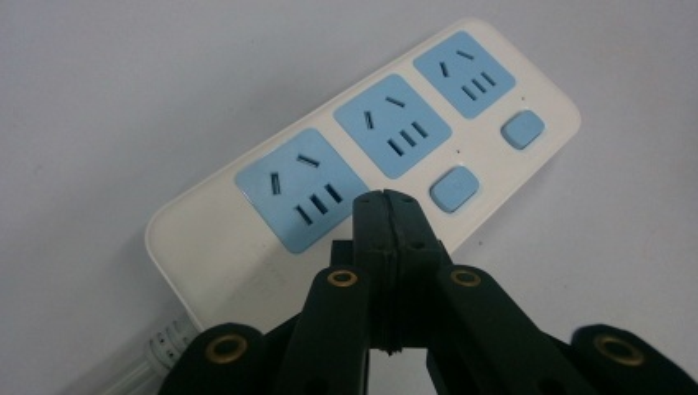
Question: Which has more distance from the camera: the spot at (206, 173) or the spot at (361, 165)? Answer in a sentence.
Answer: Of the spot at (361, 165) and the spot at (206, 173), the more distant from the viewpoint is the spot at (206, 173).

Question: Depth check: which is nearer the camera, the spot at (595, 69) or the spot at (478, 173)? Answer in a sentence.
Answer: Comparing the spot at (595, 69) with the spot at (478, 173), the nearer to the camera is the spot at (478, 173).

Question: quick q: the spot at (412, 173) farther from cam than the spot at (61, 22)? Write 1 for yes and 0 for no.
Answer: 0

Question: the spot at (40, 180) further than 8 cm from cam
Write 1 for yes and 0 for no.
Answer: 1

